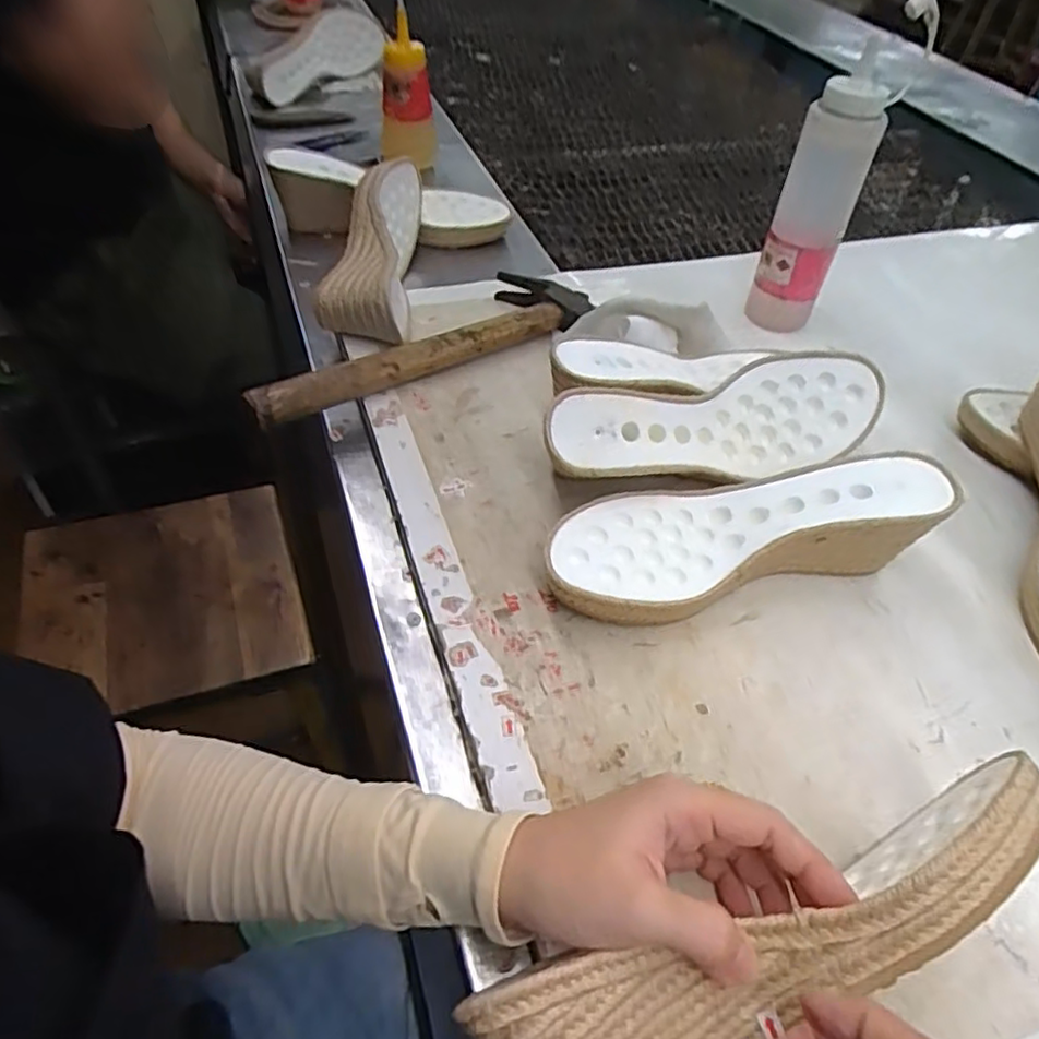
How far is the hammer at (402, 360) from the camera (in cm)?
58.0
